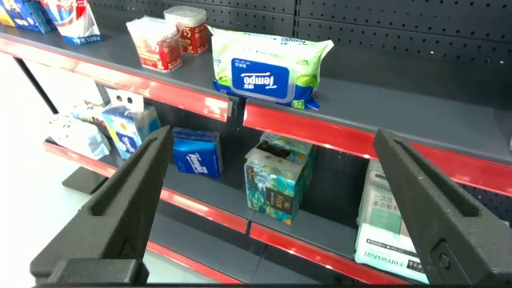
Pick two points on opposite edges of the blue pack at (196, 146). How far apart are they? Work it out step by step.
True size ~ 13.2 cm
Edges: (193, 173), (199, 130)
Size in pixels = sqrt((199 - 193)**2 + (173 - 130)**2) = 43 px
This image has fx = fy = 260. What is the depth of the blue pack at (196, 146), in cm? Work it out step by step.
Distance = focal length * true size / size in pixels = 260 * 13.2 / 43 = 79.8 cm
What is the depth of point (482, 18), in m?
0.48
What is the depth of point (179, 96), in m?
0.48
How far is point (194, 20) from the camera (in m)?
0.52
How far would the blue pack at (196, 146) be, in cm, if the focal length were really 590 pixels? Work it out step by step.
Distance = focal length * true size / size in pixels = 590 * 13.2 / 43 = 181.1 cm
